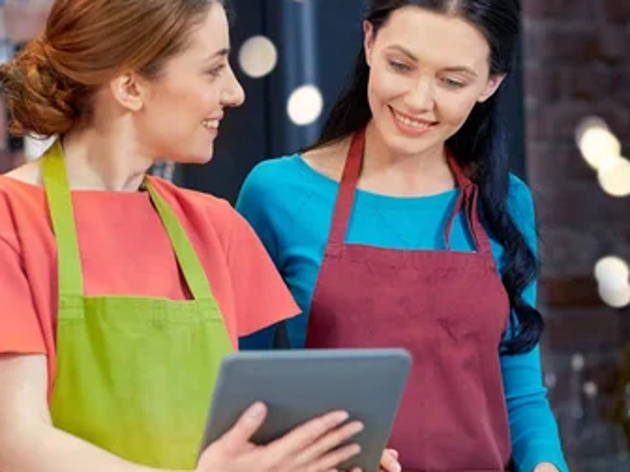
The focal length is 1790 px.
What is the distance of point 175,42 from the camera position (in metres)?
1.84

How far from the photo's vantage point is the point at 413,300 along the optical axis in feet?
7.26

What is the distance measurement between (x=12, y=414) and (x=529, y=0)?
106 inches

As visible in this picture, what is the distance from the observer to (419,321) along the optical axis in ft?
7.29

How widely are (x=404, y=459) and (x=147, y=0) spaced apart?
684mm

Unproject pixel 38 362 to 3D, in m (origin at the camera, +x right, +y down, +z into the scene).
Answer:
(-0.26, 0.12, 1.70)

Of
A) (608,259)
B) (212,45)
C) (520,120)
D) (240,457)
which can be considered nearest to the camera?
(240,457)

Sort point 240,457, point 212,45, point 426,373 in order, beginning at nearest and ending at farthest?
point 240,457 < point 212,45 < point 426,373

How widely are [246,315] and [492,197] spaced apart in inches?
18.3

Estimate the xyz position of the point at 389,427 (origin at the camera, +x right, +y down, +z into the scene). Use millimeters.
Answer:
(68, 176, 1636)

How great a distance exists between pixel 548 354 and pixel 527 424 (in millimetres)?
1865

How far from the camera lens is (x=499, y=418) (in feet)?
7.39

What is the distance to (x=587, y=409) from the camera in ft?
13.4

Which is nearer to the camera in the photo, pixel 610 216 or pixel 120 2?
pixel 120 2

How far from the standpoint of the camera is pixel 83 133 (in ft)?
6.16

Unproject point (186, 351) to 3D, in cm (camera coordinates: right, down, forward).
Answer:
(-13, 12, 180)

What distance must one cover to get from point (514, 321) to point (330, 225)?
10.8 inches

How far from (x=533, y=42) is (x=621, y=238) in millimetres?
531

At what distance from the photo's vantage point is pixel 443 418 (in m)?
2.20

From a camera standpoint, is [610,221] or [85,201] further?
[610,221]

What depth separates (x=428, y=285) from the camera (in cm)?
222

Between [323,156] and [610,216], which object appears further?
[610,216]

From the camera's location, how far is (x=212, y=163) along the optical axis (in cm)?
333
